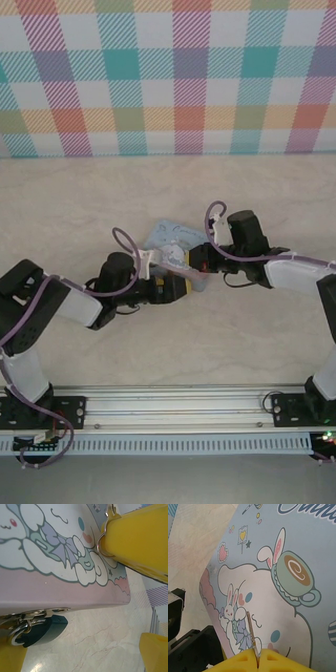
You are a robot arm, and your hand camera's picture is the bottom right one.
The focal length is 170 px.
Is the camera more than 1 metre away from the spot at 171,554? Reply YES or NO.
NO.
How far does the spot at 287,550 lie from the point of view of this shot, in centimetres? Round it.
10 centimetres.
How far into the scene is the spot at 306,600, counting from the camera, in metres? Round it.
0.09 metres.
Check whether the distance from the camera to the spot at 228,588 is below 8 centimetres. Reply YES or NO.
NO.
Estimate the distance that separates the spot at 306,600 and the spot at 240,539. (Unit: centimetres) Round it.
8 centimetres.
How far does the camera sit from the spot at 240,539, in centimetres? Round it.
14 centimetres.
